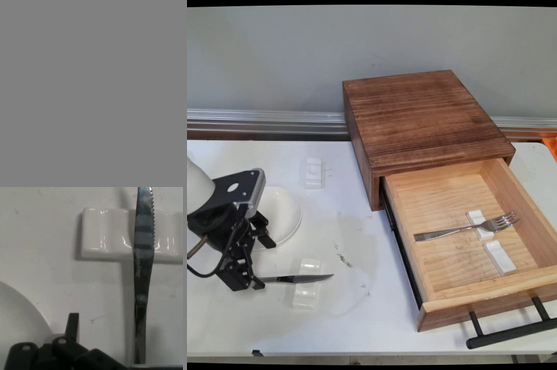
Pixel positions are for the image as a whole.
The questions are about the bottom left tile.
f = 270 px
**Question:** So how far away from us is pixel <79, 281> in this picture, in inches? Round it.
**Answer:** Measured from the camera, pixel <79, 281> is 9 inches away.

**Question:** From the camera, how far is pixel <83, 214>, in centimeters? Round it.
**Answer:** Along the camera's viewing axis, pixel <83, 214> is 23 centimeters out.

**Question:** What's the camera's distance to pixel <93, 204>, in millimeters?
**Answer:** Pixel <93, 204> is at a depth of 248 millimeters.

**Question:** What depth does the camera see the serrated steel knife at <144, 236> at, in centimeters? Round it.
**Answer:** Measured from the camera, the serrated steel knife at <144, 236> is 23 centimeters away.

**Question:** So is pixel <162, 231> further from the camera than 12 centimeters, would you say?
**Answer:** yes

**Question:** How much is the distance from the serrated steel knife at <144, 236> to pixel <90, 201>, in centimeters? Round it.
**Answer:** Measured point to point, the serrated steel knife at <144, 236> and pixel <90, 201> are 6 centimeters apart.

